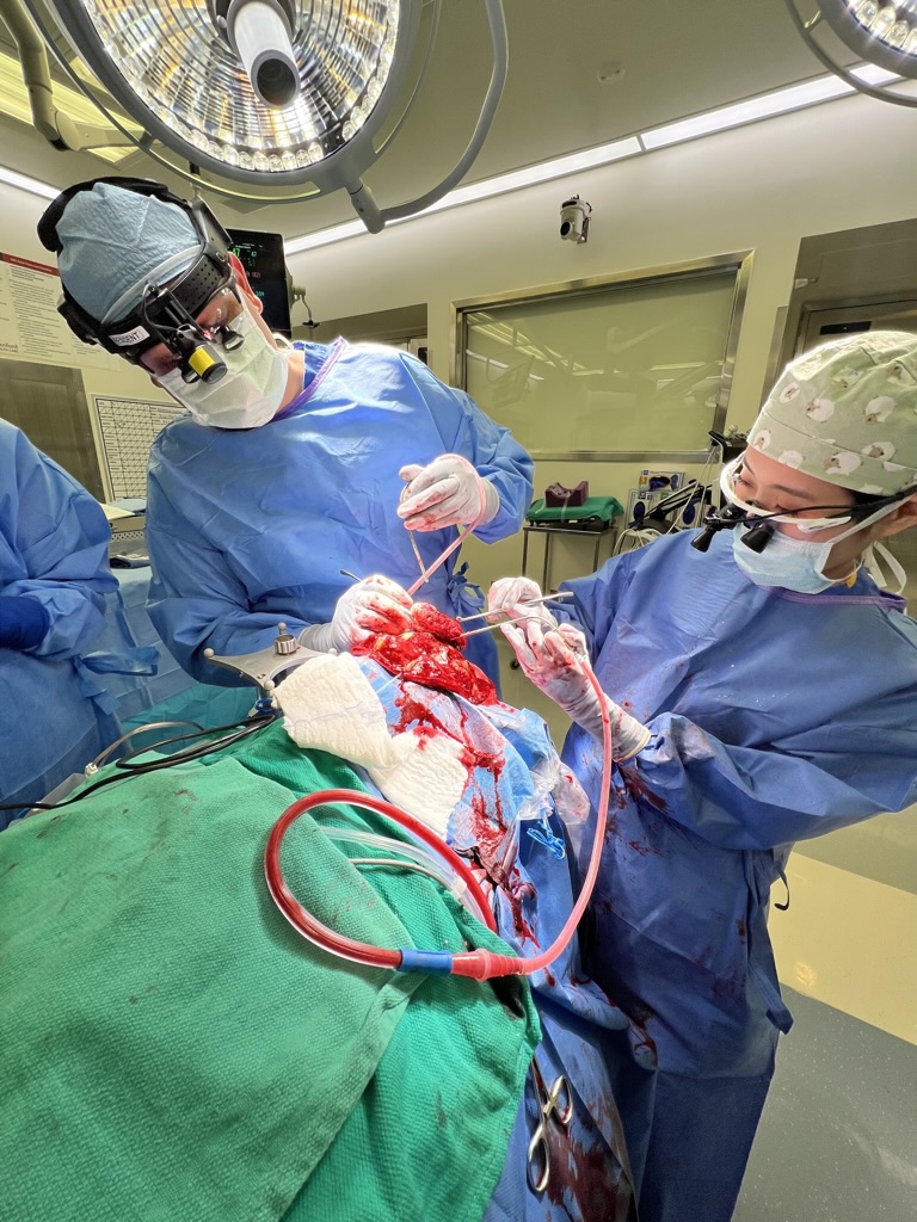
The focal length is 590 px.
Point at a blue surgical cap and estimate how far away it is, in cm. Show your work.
Location: (121, 248)
Opposite edges: (60, 276), (189, 216)
Apparent size = √((189 − 60)² + (276 − 216)²) = 142 px
True size ≈ 16.5 cm
Depth = focal length × true size ÷ apparent size = 590 × 16.5 ÷ 142 = 68.6 cm
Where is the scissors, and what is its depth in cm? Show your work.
Location: (546, 1111)
Opposite edges: (537, 1191), (559, 1074)
Apparent size = √((559 − 537)² + (1191 − 1074)²) = 119 px
True size ≈ 10.2 cm
Depth = focal length × true size ÷ apparent size = 590 × 10.2 ÷ 119 = 50.6 cm
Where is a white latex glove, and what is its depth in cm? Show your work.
Location: (572, 682)
Opposite edges: (510, 623), (635, 753)
Apparent size = √((635 − 510)² + (753 − 623)²) = 180 px
True size ≈ 21.6 cm
Depth = focal length × true size ÷ apparent size = 590 × 21.6 ÷ 180 = 70.8 cm
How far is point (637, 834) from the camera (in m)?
0.715
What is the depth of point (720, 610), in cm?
79.0
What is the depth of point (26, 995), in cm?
33.8
